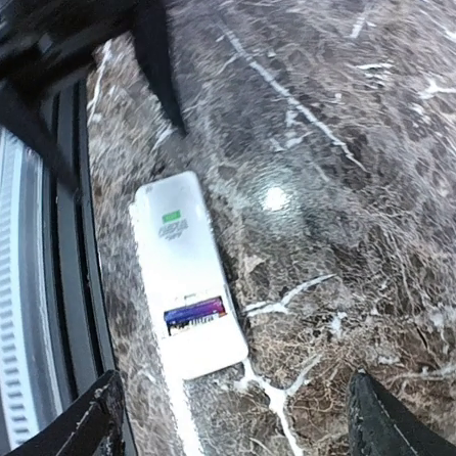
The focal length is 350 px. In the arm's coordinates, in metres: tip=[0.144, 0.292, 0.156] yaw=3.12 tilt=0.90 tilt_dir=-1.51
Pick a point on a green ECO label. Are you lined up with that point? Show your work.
Green ECO label: at (172, 216)
Where the gripper would land, going straight down: (258, 377)
Gap right in the picture: about -0.064 m
Gap up in the picture: about 0.121 m
Picture right, in the arm's axes = (cos(yaw), sin(yaw)) = (cos(3.12), sin(3.12)) = (-1.000, 0.022)
Picture up, in the arm's axes = (-sin(yaw), cos(yaw)) = (-0.022, -1.000)
Move = gap right * picture right + gap up * picture up = -0.064 * (-1.000, 0.022) + 0.121 * (-0.022, -1.000) = (0.061, -0.122) m
Goal = tip + move = (0.144, 0.292) + (0.061, -0.122) = (0.205, 0.170) m
Distance to move = sqrt(0.061^2 + (-0.122)^2) = 0.136 m
Lined up (within 0.02 m)? 0.136 >= 0.02, so no
